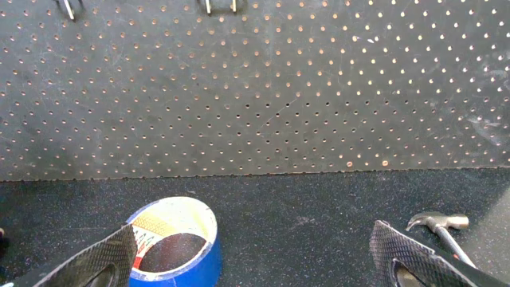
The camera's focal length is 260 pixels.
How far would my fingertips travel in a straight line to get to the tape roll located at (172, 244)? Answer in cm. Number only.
21.7

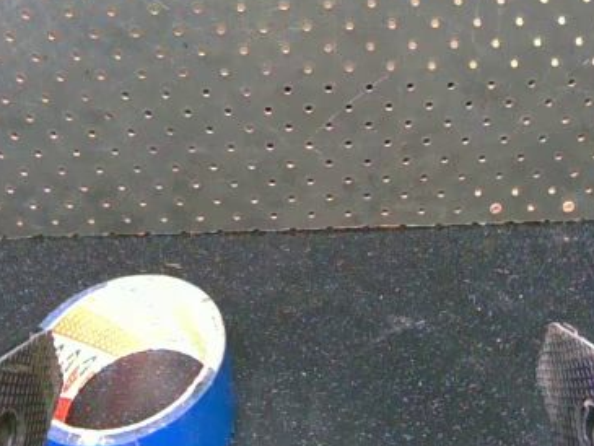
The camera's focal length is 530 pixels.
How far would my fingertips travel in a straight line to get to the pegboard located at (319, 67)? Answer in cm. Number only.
25.3

